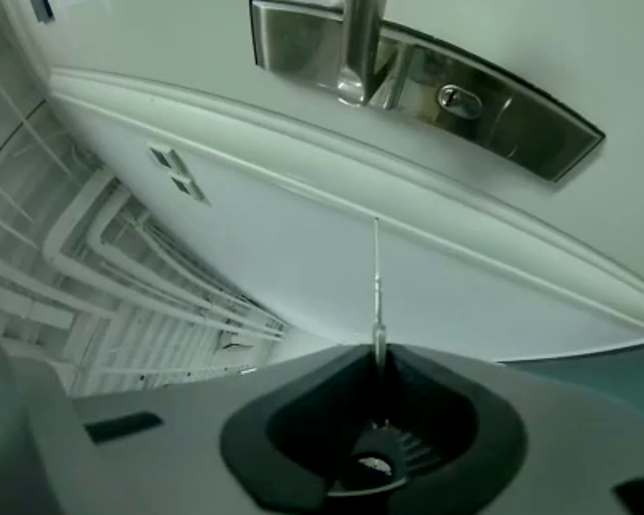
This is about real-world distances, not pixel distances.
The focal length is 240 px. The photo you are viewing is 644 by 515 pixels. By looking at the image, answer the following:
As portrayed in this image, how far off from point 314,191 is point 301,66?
169 mm

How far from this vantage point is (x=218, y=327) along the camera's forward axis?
9.427 ft

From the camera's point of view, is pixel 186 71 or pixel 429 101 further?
pixel 186 71

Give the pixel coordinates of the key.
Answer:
(376, 295)

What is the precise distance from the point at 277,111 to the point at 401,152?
15.7 centimetres

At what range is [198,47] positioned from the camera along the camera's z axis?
21.7cm

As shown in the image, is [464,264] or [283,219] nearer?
[464,264]

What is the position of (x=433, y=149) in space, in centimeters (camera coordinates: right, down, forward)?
(11.0, -10.9, 20.8)

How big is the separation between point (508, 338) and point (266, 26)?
1.019m

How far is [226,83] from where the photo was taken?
0.254 m

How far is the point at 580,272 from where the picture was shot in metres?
0.228

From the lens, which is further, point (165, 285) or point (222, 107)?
point (165, 285)

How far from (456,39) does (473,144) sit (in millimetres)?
100

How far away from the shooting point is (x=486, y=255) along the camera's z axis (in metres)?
0.284

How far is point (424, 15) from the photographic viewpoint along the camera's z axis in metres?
0.108

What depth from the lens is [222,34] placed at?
192mm

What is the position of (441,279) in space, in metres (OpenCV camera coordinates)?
(0.245, 0.050, 0.458)

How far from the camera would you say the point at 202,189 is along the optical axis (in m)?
0.617

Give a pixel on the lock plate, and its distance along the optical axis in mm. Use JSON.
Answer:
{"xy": [429, 93], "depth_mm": 155}
